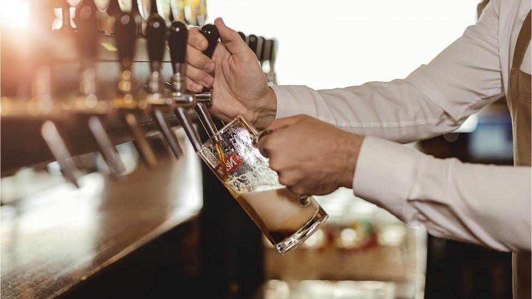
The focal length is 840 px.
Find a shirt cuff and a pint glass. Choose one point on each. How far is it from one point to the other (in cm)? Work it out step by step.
Shirt cuff: pixel (385, 174), depth ~ 95.8 cm
Pint glass: pixel (261, 188), depth ~ 100.1 cm
Gap in the image plane ~ 14.3 cm
Depth gap = 100.1 - 95.8 = 4.3 cm
Total distance = sqrt(gap in the image plane**2 + depth gap**2) = sqrt(14.3**2 + 4.3**2) = 14.9 cm
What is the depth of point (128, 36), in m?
0.895
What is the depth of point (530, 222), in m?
0.918
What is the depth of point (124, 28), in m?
0.889
